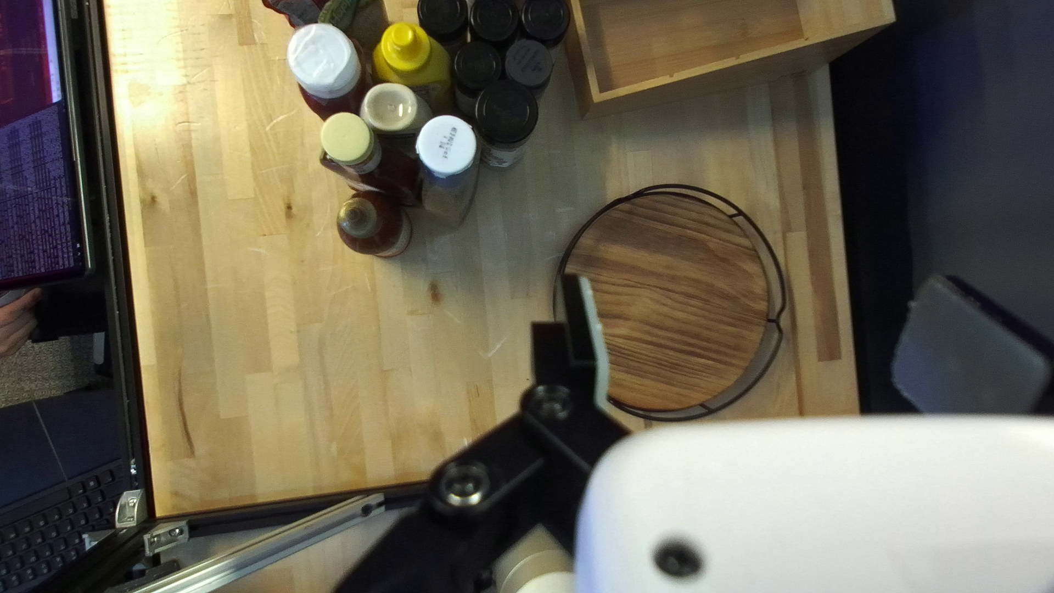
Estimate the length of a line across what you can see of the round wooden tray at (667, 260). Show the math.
Physical size ≈ 22.7 cm
Opposite edges: (639, 196), (710, 399)
Apparent size = √((710 − 639)² + (399 − 196)²) = 215 px
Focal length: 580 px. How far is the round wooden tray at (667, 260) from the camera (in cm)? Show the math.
Distance = focal length × physical size ÷ apparent size = 580 × 22.7 ÷ 215 = 61.2 cm
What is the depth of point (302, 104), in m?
0.60
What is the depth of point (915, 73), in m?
0.73
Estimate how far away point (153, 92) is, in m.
0.59
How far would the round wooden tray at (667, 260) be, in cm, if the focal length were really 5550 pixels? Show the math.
Distance = focal length × physical size ÷ apparent size = 5550 × 22.7 ÷ 215 = 586.0 cm
